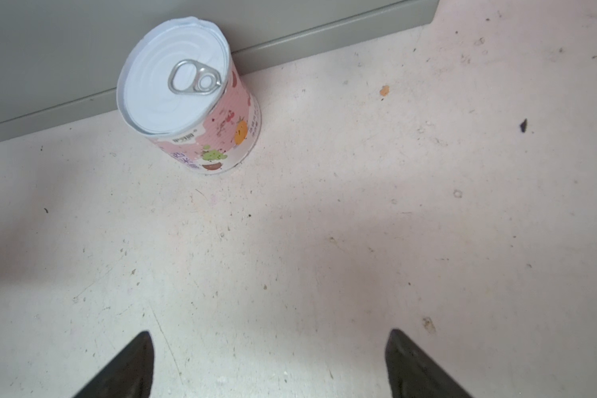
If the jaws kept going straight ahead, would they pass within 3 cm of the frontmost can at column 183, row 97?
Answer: no
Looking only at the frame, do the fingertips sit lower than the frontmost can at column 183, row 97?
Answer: yes
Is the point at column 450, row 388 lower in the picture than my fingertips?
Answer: yes
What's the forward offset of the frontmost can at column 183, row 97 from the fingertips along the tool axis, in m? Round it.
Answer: 0.10
